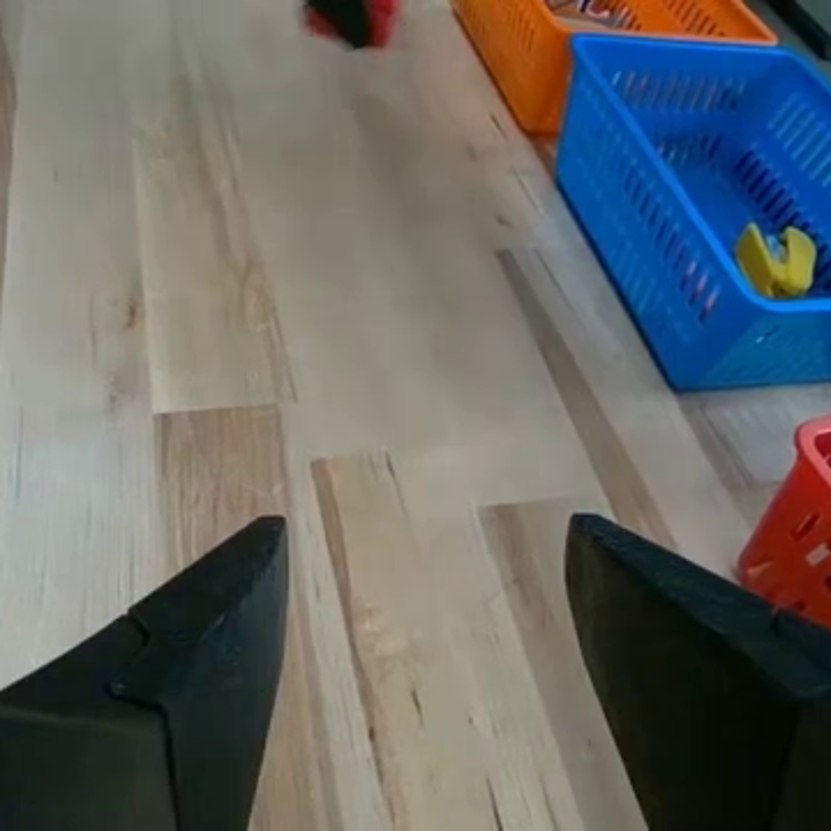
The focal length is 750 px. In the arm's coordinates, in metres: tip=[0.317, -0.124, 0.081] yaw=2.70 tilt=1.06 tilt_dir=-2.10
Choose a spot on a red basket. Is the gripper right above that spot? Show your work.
Red basket: pixel (822, 564)
Spot straight below the gripper: (353, 734)
Error right in the image ≈ 0.114 m
Error up in the image ≈ 0.036 m
Image right, in the arm's axes = (cos(yaw), sin(yaw)) = (cos(2.70), sin(2.70)) = (-0.904, 0.427)
Image up, in the arm's axes = (-sin(yaw), cos(yaw)) = (-0.427, -0.904)
Move = error right × image right + error up × image up = 0.114 × (-0.904, 0.427) + 0.036 × (-0.427, -0.904) = (-0.118, 0.016) m
New position = tip + move = (0.317, -0.124) + (-0.118, 0.016) = (0.199, -0.108) m
Length of the move = √((-0.118)² + 0.016²) = 0.119 m
Lined up (within 0.02 m)? 0.119 ≥ 0.02, so no
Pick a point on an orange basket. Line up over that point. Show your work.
Orange basket: pixel (520, 35)
Spot straight below the gripper: (353, 734)
Error right in the image ≈ 0.063 m
Error up in the image ≈ 0.290 m
Image right, in the arm's axes = (cos(yaw), sin(yaw)) = (cos(2.70), sin(2.70)) = (-0.904, 0.427)
Image up, in the arm's axes = (-sin(yaw), cos(yaw)) = (-0.427, -0.904)
Move = error right × image right + error up × image up = 0.063 × (-0.904, 0.427) + 0.290 × (-0.427, -0.904) = (-0.181, -0.235) m
New position = tip + move = (0.317, -0.124) + (-0.181, -0.235) = (0.136, -0.359) m
Length of the move = √((-0.181)² + (-0.235)²) = 0.297 m
Lined up before the move (within 0.02 m)? 0.297 ≥ 0.02, so no
